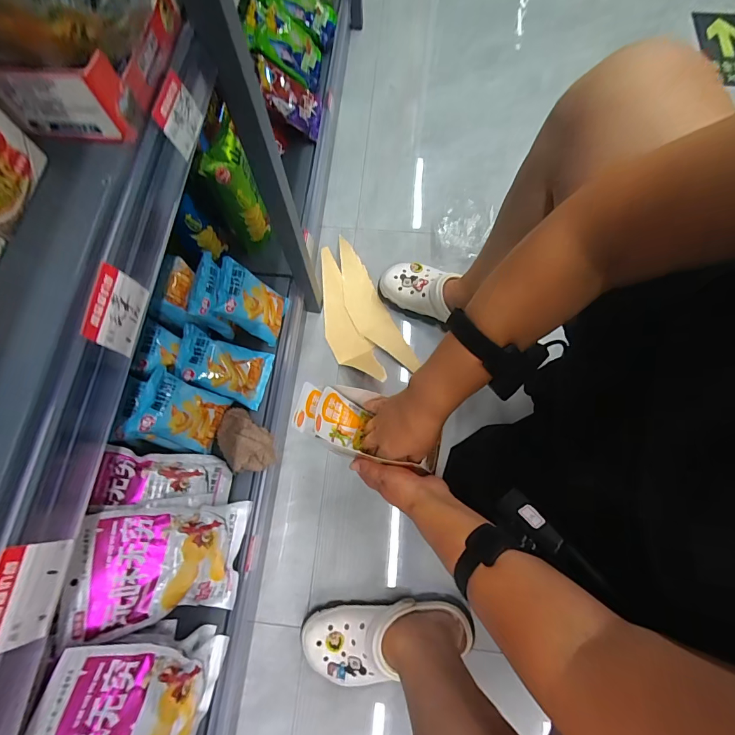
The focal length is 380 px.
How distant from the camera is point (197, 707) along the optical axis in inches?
18.79

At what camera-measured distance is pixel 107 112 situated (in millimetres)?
245

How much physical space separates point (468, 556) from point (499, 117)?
1004 millimetres

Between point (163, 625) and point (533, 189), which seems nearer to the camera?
point (533, 189)

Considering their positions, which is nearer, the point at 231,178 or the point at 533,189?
the point at 533,189

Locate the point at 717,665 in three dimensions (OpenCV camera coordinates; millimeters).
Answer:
(195, 166, 212)

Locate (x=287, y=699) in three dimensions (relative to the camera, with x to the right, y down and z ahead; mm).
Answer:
(-128, 529, 606)

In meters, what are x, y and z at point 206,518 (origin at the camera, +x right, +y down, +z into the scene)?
(-0.229, 0.215, 0.541)

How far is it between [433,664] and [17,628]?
45.5 cm

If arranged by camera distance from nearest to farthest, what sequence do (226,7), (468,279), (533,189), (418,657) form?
(226,7)
(533,189)
(418,657)
(468,279)

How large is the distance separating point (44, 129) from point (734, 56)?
143.4 centimetres

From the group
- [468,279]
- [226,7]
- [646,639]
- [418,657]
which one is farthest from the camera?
[468,279]

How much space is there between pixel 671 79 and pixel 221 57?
0.394 metres

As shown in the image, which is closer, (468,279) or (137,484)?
(137,484)

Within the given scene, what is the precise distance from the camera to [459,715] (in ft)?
1.267

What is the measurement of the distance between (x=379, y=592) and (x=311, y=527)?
15.8 cm

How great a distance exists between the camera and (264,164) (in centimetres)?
44.7

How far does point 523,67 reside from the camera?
957 millimetres

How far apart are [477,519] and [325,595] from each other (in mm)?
391

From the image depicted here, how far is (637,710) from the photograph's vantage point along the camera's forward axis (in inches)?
8.68

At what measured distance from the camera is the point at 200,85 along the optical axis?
34.8cm

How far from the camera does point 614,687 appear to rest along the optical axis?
0.237m

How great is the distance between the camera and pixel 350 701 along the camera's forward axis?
0.599m
